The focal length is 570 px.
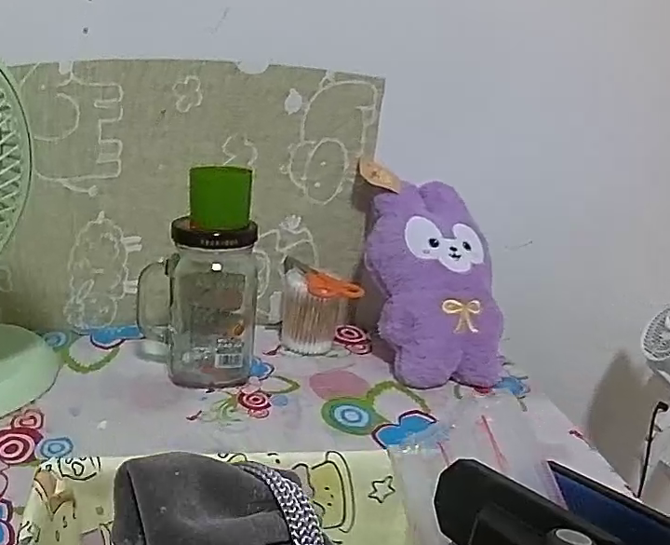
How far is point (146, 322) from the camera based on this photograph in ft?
1.91

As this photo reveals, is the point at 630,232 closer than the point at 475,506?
No

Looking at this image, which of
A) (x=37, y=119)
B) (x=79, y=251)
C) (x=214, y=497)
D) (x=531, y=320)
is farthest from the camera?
(x=531, y=320)

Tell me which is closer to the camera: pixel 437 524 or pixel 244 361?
pixel 437 524

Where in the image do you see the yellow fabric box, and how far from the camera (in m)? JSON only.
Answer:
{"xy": [77, 515], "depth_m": 0.222}

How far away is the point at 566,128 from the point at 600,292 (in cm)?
24.9

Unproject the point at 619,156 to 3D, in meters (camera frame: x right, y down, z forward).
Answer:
(0.394, -0.181, 0.720)

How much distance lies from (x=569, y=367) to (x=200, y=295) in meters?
0.60

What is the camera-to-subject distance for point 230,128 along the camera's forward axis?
0.57 meters

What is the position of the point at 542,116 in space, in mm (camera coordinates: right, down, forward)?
(258, -203, 667)

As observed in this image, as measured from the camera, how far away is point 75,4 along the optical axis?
1.563 feet

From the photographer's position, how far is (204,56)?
535 mm

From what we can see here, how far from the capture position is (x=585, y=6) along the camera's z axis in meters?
0.63

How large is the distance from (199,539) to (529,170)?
67.6 centimetres

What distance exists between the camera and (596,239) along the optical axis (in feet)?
2.46

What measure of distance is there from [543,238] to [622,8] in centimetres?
35.1

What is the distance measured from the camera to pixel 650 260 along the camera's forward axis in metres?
0.80

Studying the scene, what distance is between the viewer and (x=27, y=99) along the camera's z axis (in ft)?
1.61
